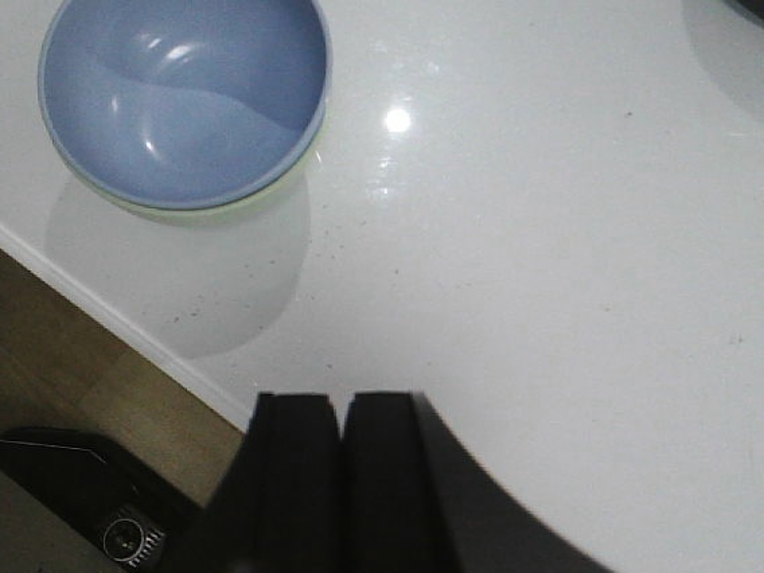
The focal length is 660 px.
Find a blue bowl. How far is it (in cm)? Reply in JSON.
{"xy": [184, 75], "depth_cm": 35.6}
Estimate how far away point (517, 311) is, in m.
0.340
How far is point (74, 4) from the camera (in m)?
0.310
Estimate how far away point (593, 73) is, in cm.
39.2
